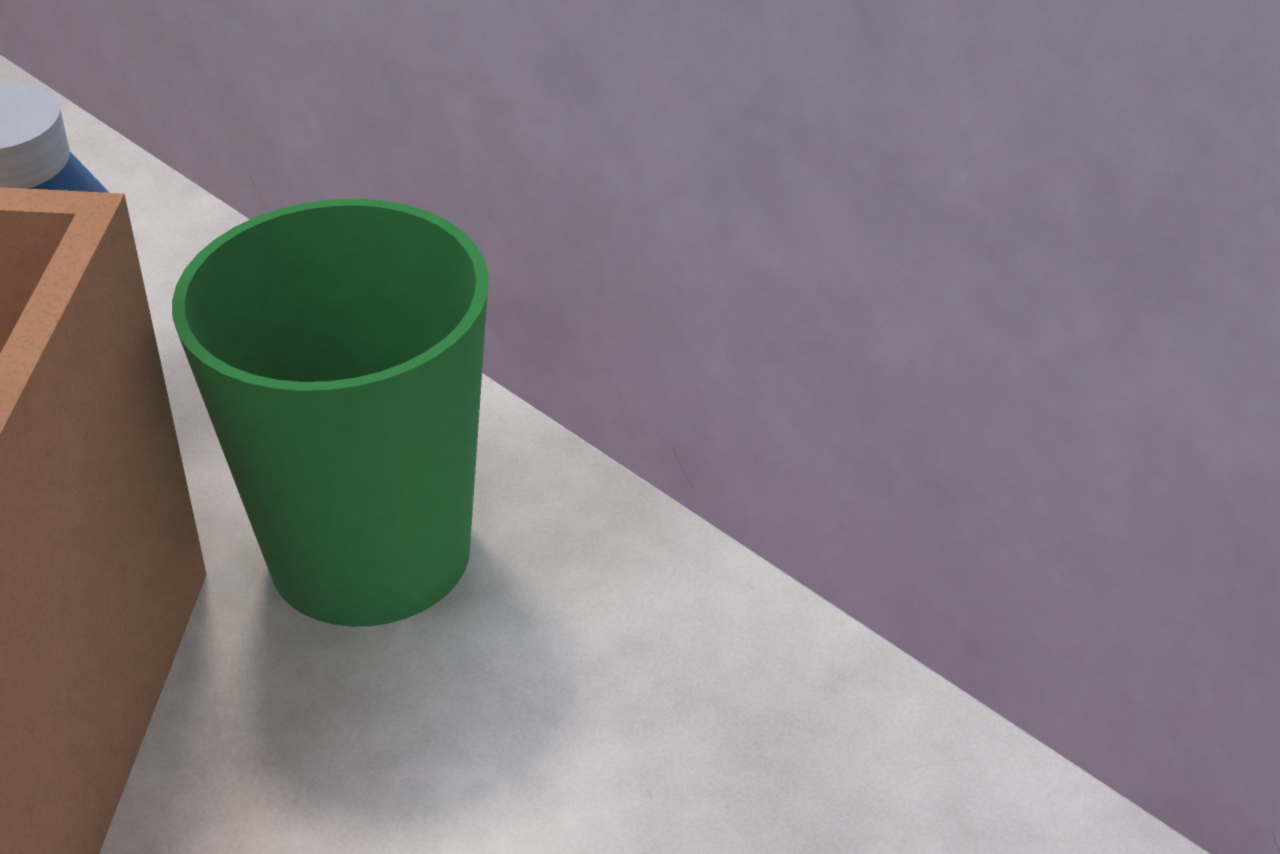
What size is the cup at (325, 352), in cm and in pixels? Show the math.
Real size ≈ 10.5 cm
Edge pixels: (308, 615), (336, 199)
Size in pixels = √((336 - 308)² + (615 - 199)²) = 417 px
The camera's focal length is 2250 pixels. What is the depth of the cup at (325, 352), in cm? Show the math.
Distance from the camera = focal length · real size / size in pixels = 2250 · 10.5 / 417 = 56.7 cm
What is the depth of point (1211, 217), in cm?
72.0
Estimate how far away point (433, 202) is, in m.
1.070
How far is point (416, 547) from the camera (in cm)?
55.4
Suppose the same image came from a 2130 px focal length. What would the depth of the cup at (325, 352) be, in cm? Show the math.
Distance from the camera = focal length · real size / size in pixels = 2130 · 10.5 / 417 = 53.6 cm
